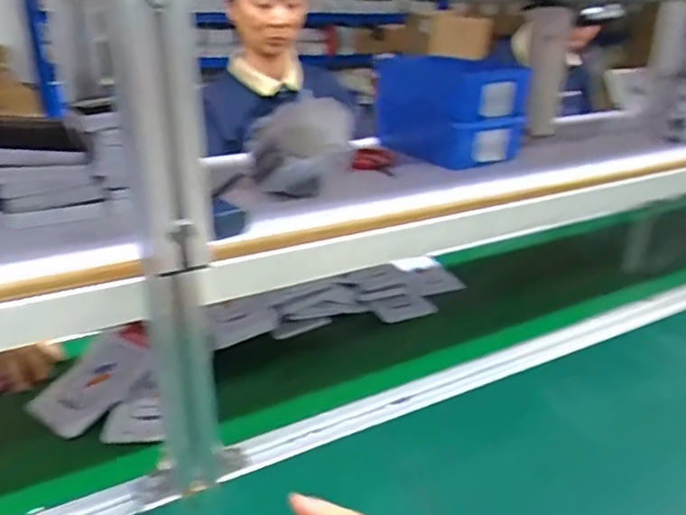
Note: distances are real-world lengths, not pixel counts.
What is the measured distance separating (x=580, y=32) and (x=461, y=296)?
89.8 cm

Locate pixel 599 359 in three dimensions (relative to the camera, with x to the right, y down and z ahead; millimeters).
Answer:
(385, 152, 885)

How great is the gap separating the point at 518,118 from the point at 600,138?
569 mm

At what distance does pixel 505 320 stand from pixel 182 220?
3.002 feet

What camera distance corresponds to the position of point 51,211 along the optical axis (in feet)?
1.894

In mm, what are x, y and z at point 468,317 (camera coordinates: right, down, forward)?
(262, 126, 1234)

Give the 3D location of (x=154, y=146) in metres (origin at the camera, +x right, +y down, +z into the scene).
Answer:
(-0.124, -0.073, 0.387)

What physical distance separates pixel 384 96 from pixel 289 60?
54.5 cm

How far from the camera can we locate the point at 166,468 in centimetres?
54.6

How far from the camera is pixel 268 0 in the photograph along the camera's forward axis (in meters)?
1.213

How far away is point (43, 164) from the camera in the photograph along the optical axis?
0.564 meters

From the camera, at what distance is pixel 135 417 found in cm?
63.9

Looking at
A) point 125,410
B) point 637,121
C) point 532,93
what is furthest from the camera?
point 637,121

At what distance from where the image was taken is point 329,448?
59.3 centimetres

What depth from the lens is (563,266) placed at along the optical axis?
1.112 metres

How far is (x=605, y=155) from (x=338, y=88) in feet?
2.210

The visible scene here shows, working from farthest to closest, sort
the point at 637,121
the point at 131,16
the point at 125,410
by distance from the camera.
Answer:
the point at 637,121 → the point at 125,410 → the point at 131,16

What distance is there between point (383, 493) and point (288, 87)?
0.992m

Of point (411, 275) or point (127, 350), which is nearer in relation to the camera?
point (127, 350)

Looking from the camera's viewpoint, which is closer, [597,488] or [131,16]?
[131,16]

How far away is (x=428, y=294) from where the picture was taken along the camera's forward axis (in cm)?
98.3

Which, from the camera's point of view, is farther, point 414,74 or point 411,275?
point 411,275

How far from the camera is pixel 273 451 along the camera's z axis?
0.605 metres
